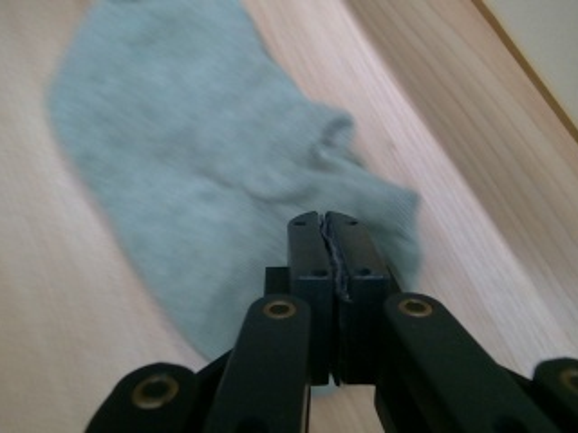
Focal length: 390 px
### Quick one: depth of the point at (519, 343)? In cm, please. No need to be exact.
around 13 cm

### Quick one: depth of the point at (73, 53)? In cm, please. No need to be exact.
around 15 cm

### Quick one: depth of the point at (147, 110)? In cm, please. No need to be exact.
around 14 cm

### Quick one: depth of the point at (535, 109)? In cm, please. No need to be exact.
around 14 cm

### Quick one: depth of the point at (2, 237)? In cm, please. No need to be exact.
around 14 cm

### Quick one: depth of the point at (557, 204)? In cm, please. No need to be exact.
around 14 cm

